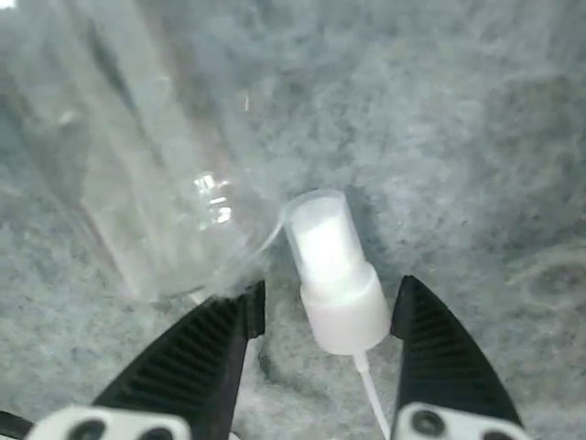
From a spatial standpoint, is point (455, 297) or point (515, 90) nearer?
point (515, 90)

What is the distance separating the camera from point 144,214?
0.398 ft

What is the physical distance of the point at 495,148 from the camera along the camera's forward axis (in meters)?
0.103

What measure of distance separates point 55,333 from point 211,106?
10.8 centimetres

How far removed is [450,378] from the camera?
87 millimetres

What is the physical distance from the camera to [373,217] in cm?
11.6

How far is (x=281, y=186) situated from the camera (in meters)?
0.113

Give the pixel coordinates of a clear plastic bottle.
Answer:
(157, 174)

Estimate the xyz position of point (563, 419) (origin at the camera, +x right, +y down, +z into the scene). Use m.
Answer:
(0.096, 0.073, 0.150)

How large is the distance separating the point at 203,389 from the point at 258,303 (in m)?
0.040

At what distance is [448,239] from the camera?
117 mm

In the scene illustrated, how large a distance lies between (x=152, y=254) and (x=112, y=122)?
4.2 cm

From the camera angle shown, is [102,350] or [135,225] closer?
[135,225]

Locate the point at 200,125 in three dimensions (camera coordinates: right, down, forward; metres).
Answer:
(-0.026, -0.025, 0.106)

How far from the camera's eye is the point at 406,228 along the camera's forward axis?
0.383ft

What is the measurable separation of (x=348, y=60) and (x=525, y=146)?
48mm

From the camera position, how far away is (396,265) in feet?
0.405

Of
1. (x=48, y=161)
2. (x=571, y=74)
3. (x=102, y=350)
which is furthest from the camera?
(x=102, y=350)
